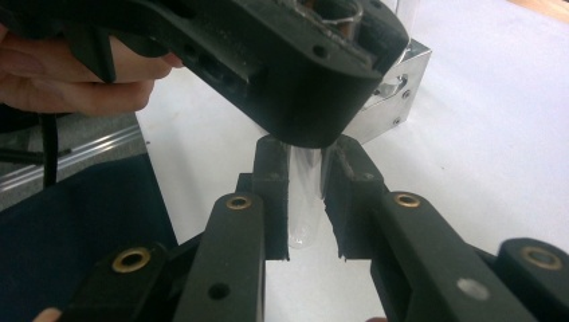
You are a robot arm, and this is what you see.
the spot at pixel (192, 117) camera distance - 29.4 cm
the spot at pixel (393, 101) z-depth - 23.7 cm
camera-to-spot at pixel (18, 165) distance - 114.6 cm
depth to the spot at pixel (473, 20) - 36.8 cm
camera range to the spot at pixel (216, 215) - 6.9 cm
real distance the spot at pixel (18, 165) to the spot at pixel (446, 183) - 149.5 cm
